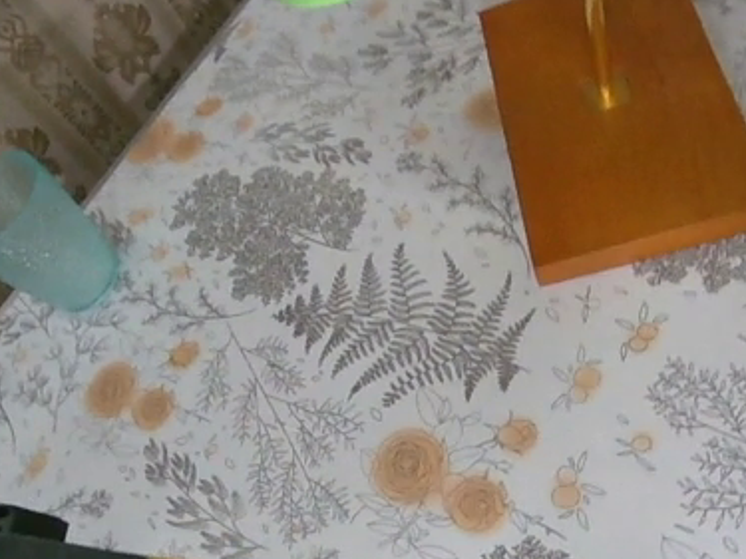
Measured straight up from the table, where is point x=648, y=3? Measured up from the table, point x=648, y=3 is at 18 millimetres.
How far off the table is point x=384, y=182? Point x=384, y=182 is 0 millimetres above the table.
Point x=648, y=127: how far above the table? Point x=648, y=127 is 17 millimetres above the table.
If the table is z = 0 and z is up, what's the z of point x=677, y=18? Point x=677, y=18 is 18 millimetres above the table.
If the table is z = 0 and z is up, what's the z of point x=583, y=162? Relative to the table, the height of point x=583, y=162 is 17 millimetres.
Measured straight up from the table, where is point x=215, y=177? Relative to the table, the height of point x=215, y=177 is 0 millimetres.
